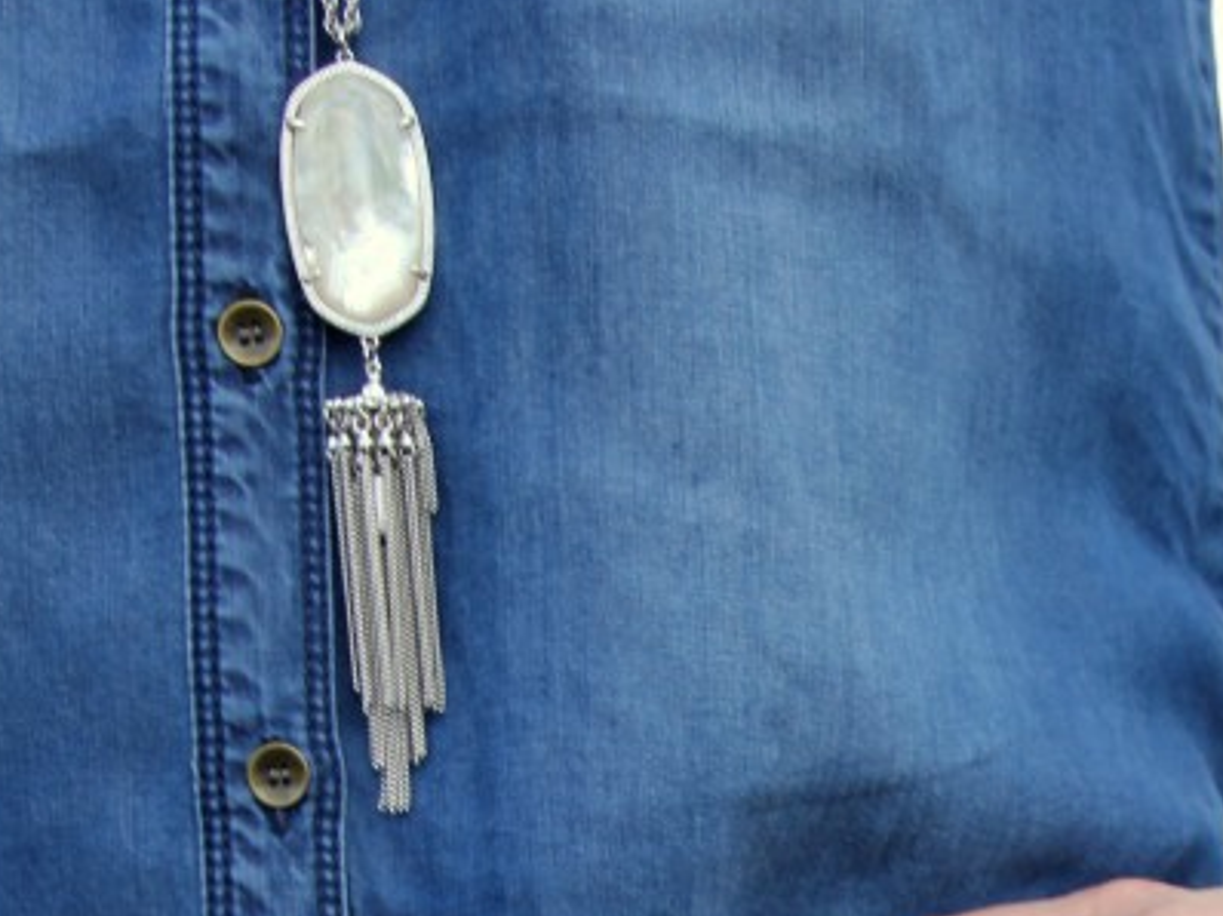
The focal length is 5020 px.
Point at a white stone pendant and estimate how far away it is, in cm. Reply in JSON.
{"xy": [361, 198], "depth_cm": 103.1}
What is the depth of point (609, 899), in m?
1.02
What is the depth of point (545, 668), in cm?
102.4
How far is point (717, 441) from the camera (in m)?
1.03
